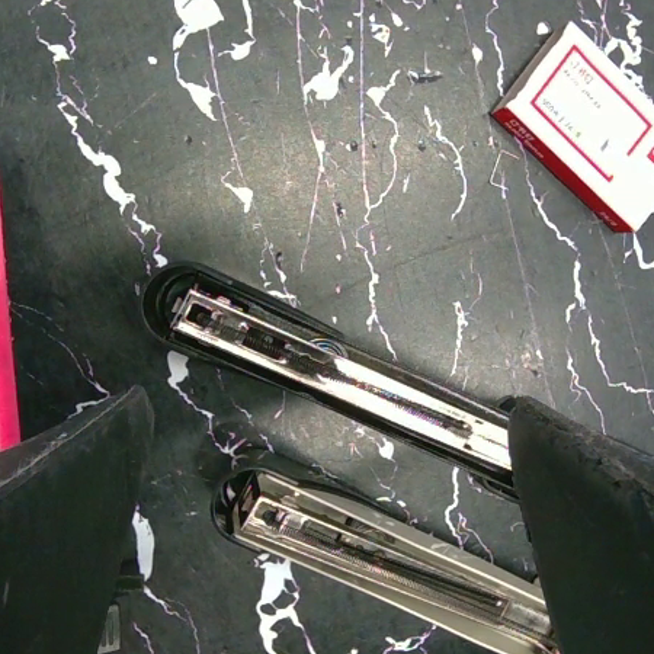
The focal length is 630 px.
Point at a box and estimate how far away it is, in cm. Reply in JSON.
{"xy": [574, 109], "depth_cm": 21.9}
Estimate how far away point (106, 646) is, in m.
0.222
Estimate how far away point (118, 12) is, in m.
0.197
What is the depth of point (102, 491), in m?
0.120
